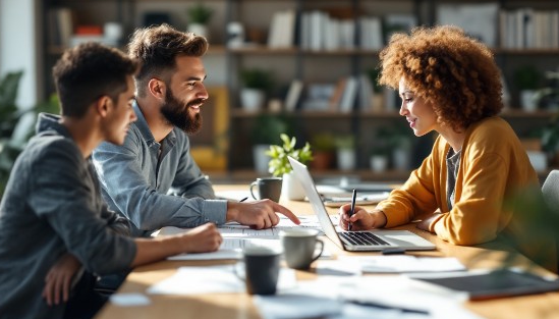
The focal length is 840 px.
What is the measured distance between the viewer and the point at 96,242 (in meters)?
1.65

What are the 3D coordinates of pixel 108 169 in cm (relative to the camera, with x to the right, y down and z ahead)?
(-48, 3, 234)

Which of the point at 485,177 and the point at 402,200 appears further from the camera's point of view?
the point at 402,200

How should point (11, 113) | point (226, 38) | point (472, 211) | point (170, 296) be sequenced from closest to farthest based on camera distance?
point (170, 296) < point (472, 211) < point (11, 113) < point (226, 38)

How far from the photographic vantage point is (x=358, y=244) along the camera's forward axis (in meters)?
2.03

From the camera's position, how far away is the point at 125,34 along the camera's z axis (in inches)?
241

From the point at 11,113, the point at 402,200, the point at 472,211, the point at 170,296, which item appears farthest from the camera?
the point at 11,113

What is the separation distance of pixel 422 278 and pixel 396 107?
14.7 feet

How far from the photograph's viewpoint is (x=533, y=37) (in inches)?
235

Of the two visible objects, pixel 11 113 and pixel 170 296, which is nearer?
pixel 170 296

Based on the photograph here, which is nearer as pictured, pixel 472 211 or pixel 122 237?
pixel 122 237

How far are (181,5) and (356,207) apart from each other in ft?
13.2

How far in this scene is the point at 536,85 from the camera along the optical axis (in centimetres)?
598

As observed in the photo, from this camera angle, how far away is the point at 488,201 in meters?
2.10

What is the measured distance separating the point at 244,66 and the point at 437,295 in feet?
15.8

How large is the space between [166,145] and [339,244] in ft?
2.96

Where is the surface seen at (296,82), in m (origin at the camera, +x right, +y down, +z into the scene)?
(0.12, -0.55, 6.04)

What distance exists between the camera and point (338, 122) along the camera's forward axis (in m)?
6.27

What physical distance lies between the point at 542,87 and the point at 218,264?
4.88 metres

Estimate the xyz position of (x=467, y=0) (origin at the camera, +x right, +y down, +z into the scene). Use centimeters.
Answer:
(137, -116, 617)

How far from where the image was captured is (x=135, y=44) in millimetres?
2680

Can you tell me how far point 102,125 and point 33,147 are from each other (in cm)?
18

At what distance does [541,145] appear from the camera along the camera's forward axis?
233 inches
